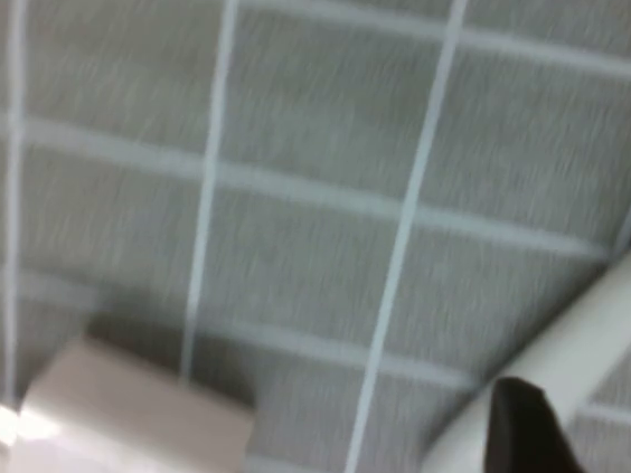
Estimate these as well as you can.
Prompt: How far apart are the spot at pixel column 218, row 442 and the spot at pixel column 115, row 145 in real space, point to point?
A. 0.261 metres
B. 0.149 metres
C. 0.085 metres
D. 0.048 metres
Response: C

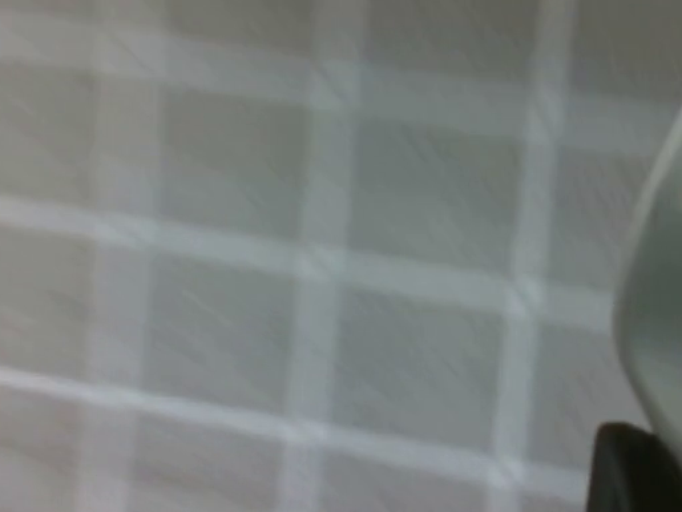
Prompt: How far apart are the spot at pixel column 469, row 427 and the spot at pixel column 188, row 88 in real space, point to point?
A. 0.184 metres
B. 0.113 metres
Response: B

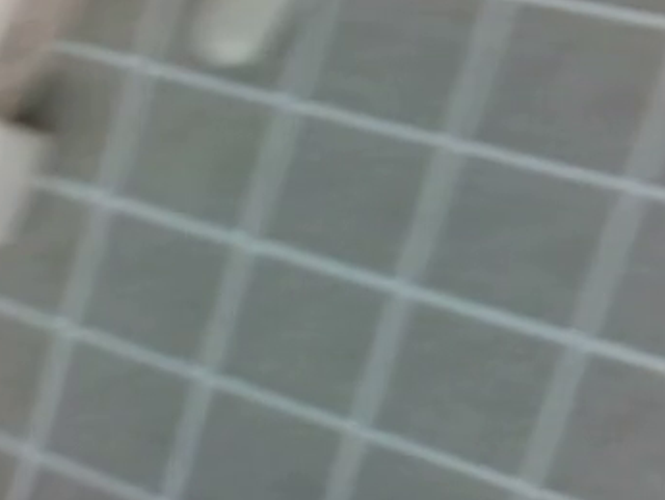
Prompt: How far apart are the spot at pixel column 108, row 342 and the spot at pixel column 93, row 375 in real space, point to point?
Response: 0.012 metres

